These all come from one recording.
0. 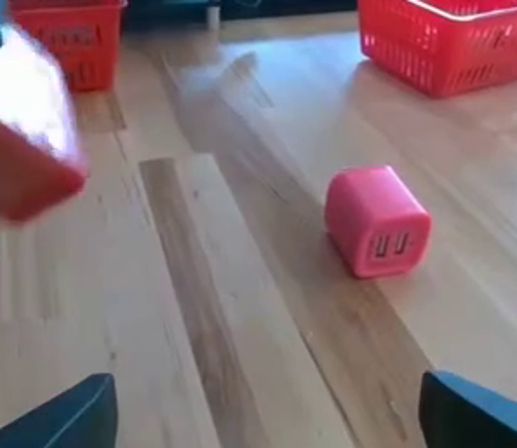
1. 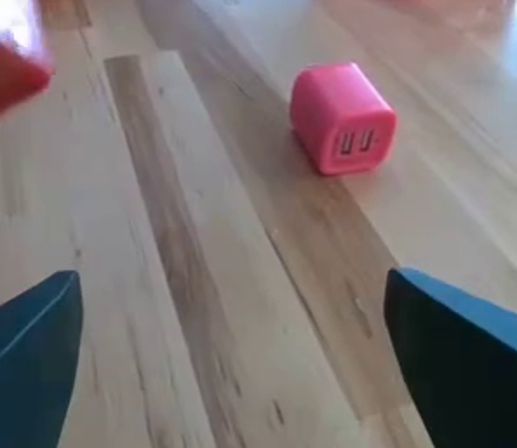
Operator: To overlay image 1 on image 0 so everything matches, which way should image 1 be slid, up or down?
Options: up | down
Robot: down
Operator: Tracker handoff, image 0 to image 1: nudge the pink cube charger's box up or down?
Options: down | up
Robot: up
